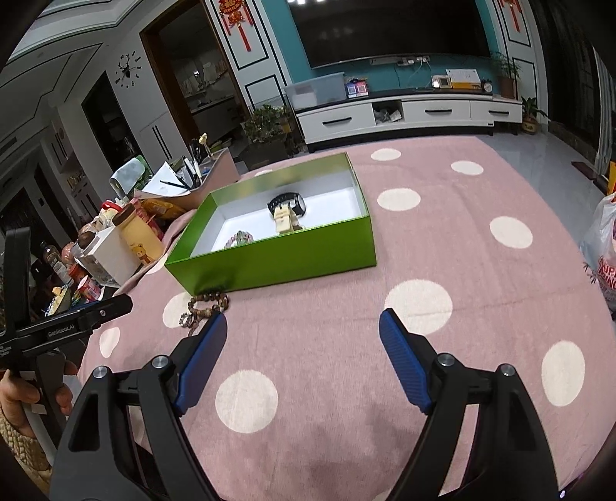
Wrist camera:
<question>How much distance separates the camera from the green box at 277,262? (Unit: centimeters)</question>
<answer>27.4</answer>
<question>Of the two, the yellow bear bottle at 139,235 and the cream watch at 286,222, which one is farther back?</question>
<answer>yellow bear bottle</answer>
<question>How far is the surface at 442,163 from where the picture was taken? (Unit: centimeters)</question>
<answer>40.3</answer>
